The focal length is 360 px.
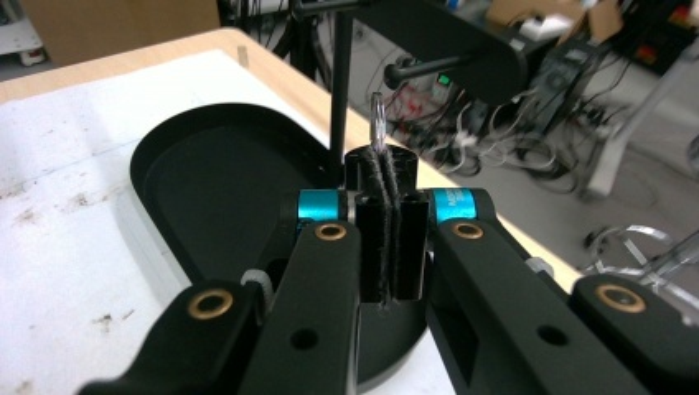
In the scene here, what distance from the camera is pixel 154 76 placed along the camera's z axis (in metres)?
0.434

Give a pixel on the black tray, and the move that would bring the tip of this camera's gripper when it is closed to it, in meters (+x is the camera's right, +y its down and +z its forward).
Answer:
[164,155], offset (-0.183, -0.046, 0.224)

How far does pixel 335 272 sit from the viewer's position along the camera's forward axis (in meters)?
0.065

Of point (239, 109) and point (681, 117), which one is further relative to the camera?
point (681, 117)

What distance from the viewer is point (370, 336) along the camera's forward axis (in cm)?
24.2

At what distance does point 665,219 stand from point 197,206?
1551 mm

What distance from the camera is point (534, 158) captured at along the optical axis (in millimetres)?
1407

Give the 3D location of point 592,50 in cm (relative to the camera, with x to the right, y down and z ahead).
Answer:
(92.1, -55.7, 134.4)

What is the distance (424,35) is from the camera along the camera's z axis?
0.170 m

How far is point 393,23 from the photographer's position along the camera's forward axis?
18.2 cm

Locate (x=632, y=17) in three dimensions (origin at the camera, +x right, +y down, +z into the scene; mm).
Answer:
(1590, -1012, 1999)

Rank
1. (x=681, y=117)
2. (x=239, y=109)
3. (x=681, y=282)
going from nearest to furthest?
(x=239, y=109), (x=681, y=282), (x=681, y=117)

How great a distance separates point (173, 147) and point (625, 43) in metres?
2.553

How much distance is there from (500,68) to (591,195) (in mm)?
1338

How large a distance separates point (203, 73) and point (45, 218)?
0.246 metres

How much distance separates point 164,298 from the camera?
0.250 m

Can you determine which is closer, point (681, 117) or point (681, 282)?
point (681, 282)

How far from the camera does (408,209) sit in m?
0.089
